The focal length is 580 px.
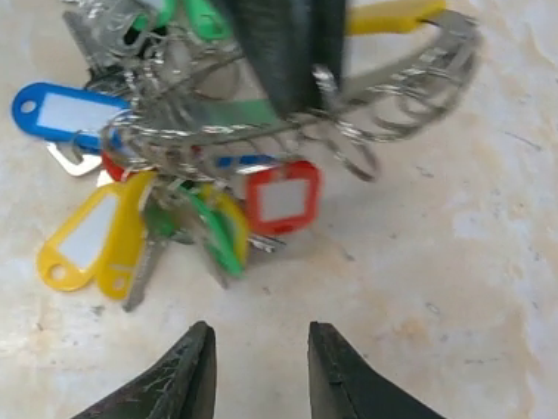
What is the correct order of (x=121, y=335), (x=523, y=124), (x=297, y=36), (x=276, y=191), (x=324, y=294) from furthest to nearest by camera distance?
(x=523, y=124) > (x=324, y=294) > (x=121, y=335) > (x=276, y=191) > (x=297, y=36)

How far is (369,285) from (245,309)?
53 millimetres

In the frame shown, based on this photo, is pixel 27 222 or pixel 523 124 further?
pixel 523 124

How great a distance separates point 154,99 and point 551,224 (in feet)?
0.608

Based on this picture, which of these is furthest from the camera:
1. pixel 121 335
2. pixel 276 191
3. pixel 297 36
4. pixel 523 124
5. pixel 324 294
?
pixel 523 124

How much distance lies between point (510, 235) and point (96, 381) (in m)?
0.186

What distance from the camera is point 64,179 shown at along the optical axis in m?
0.227

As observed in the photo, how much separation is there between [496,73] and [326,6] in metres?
0.189

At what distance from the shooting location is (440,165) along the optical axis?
0.860 ft

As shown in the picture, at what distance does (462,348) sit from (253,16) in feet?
0.562

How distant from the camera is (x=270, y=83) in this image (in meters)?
0.134

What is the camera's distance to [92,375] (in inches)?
8.20

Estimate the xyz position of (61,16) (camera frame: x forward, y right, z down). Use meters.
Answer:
(0.245, -0.090, -0.079)

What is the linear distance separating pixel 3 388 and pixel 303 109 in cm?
15.1

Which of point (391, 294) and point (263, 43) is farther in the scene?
point (391, 294)

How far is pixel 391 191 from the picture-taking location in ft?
0.833

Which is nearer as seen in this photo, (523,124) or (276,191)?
(276,191)

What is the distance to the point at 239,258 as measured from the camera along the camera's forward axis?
20.1 cm

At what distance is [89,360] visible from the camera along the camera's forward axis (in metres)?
0.209

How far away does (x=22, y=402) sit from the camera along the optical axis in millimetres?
201

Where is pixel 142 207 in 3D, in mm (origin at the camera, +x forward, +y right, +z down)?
(204, -48, -1)

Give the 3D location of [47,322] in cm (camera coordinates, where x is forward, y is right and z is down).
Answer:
(21.0, -8.5, 4.2)

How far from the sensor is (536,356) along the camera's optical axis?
246 millimetres
